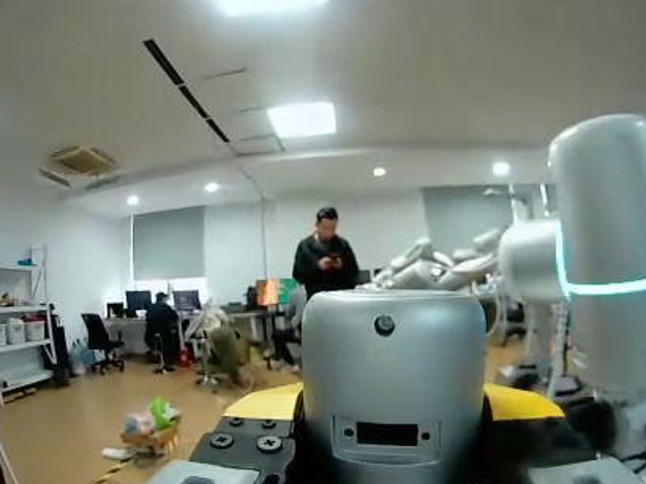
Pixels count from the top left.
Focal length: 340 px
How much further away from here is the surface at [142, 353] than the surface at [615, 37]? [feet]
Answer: 11.1
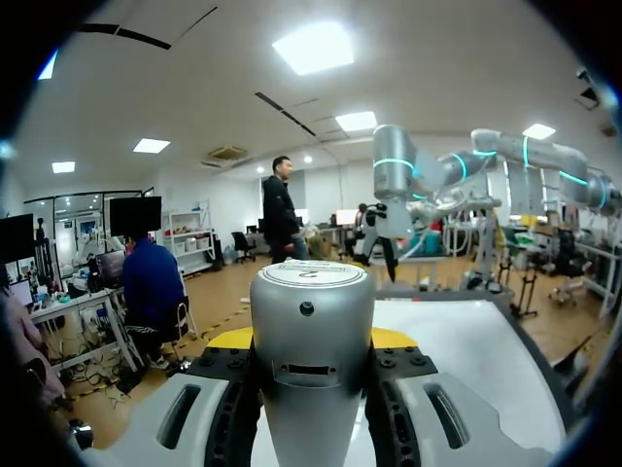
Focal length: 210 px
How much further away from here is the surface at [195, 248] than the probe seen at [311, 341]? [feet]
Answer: 13.6
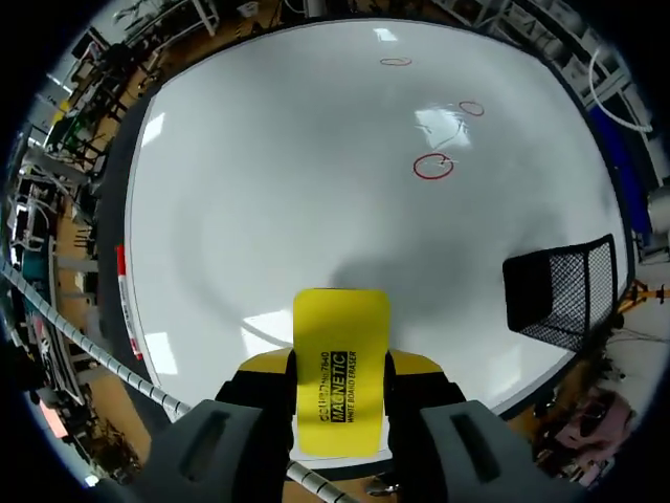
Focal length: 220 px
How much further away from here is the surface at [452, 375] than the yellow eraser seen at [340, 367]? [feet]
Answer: 0.2
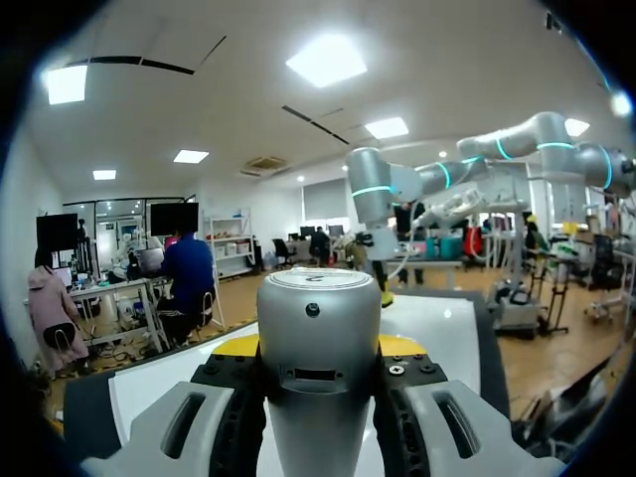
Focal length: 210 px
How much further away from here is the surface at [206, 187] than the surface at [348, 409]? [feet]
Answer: 14.5
